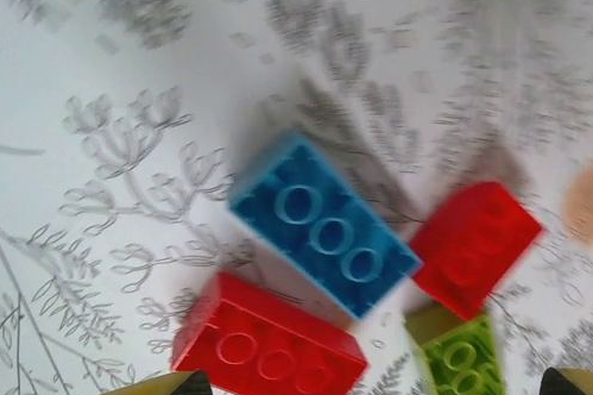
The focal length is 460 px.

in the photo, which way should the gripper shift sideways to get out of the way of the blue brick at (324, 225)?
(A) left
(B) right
B
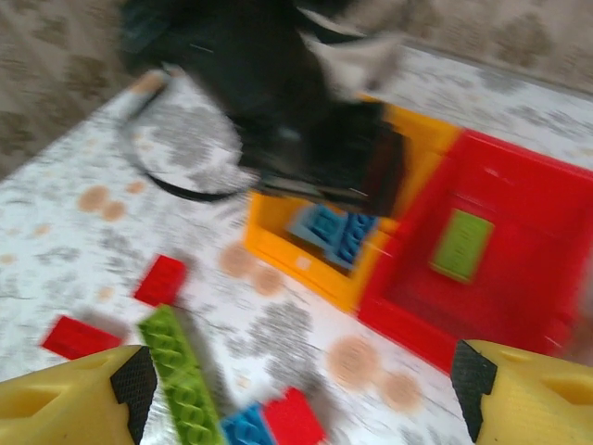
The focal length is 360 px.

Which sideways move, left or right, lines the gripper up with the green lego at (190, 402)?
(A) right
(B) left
B
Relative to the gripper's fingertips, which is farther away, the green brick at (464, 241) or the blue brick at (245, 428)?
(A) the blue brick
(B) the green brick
B
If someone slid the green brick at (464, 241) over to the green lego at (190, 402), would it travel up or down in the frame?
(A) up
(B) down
B
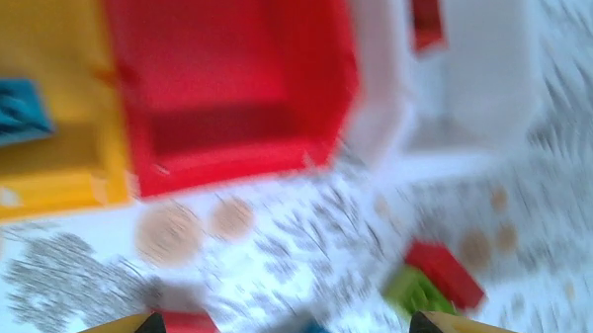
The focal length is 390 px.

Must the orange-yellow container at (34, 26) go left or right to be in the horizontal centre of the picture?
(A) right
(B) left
A
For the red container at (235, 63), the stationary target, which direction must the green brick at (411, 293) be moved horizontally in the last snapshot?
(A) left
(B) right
A
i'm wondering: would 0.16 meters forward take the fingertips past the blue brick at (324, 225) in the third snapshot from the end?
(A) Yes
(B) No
A
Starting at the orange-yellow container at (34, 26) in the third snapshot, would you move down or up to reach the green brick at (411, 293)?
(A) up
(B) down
B
